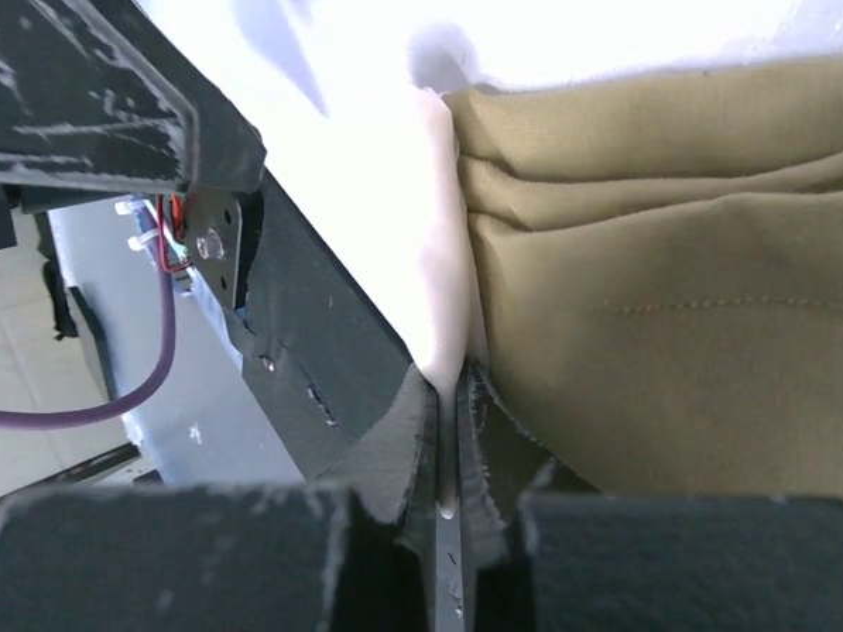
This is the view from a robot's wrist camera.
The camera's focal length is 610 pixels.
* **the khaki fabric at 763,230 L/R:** Right
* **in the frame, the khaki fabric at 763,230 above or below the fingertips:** Above
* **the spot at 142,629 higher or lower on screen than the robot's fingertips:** Lower
